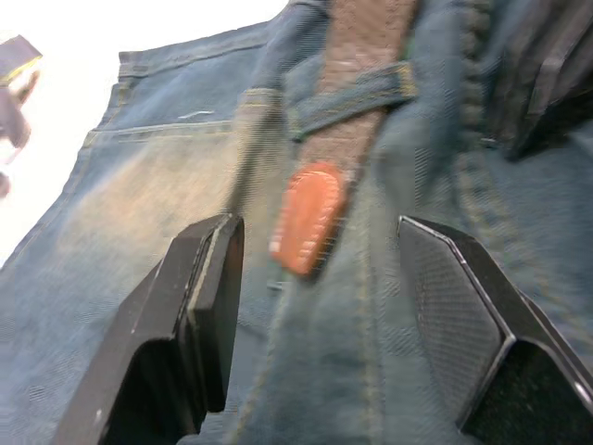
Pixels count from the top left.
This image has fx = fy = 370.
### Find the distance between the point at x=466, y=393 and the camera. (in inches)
Around 2.5 inches

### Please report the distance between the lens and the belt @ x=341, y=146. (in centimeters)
Around 12.2 centimeters

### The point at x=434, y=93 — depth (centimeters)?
Around 11.3 centimeters

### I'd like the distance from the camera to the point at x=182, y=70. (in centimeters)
Around 21.9 centimeters

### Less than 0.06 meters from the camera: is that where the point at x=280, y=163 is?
Nope

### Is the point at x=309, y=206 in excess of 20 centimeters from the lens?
Nope

